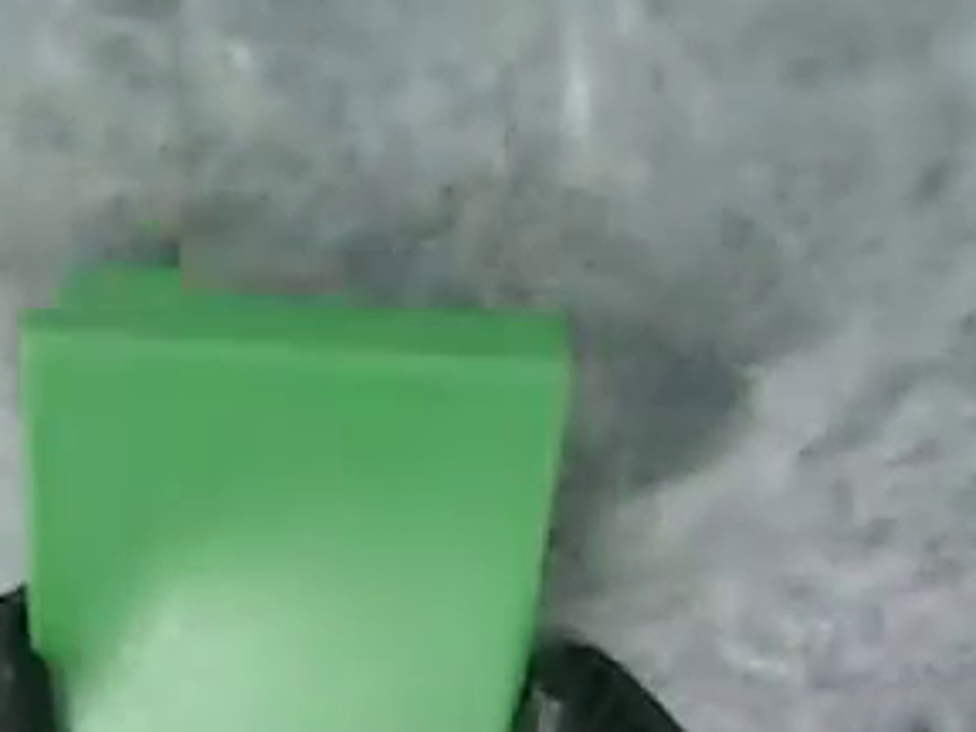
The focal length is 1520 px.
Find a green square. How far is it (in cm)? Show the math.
Pixel: (289, 537)
Edge pixels: (27, 508), (547, 549)
Apparent size = √((547 − 27)² + (549 − 508)²) = 522 px
Real size ≈ 3.8 cm
Depth = focal length × real size ÷ apparent size = 1520 × 3.8 ÷ 522 = 11.1 cm
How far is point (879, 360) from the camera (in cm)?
12.1
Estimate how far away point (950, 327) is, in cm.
11.9
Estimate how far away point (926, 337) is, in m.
0.119
